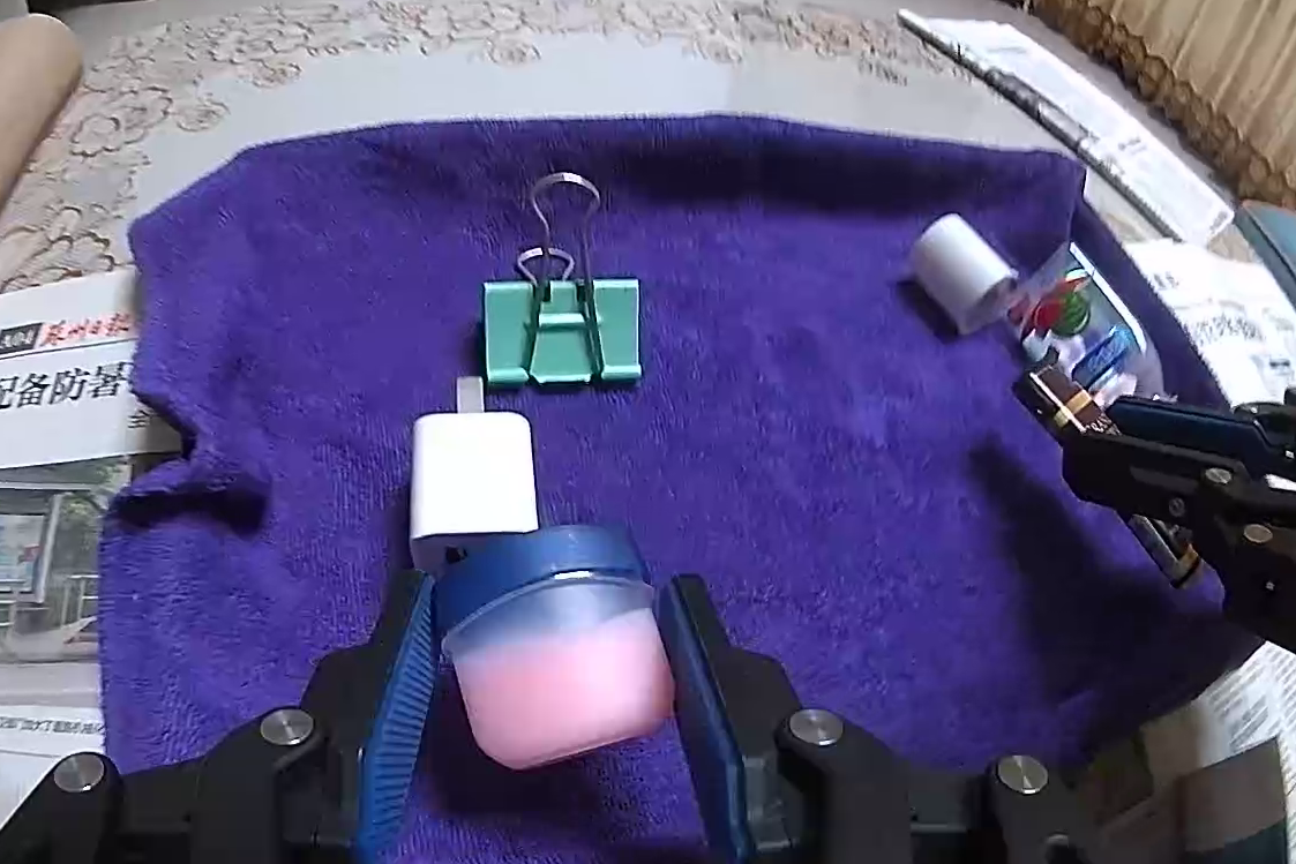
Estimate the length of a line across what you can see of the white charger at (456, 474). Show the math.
Actual span ≈ 2.5 cm
Endpoints: (411, 478), (533, 468)
Span in the image = sqrt((533 - 411)^2 + (478 - 468)^2) = 122 px
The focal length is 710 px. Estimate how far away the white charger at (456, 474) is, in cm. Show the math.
Distance from the camera = focal length * actual span / span in the image = 710 * 2.5 / 122 = 14.5 cm
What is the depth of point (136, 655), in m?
0.109
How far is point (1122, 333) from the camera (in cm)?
18.0
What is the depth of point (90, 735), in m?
0.128
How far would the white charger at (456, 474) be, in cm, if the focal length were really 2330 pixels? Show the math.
Distance from the camera = focal length * actual span / span in the image = 2330 * 2.5 / 122 = 47.7 cm
